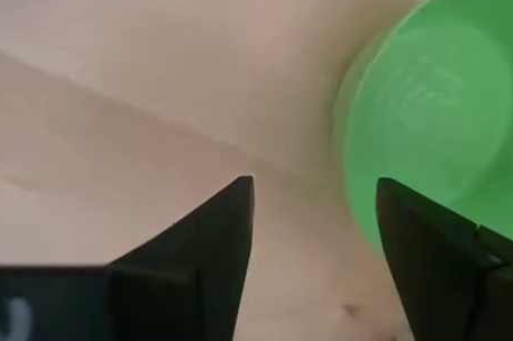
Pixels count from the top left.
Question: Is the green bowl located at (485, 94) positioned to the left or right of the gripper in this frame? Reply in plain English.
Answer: To center on the green bowl located at (485, 94), the arm must translate right.

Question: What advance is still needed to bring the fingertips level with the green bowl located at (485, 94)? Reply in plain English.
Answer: To be level with the green bowl located at (485, 94), the gripper must still advance 73 mm.

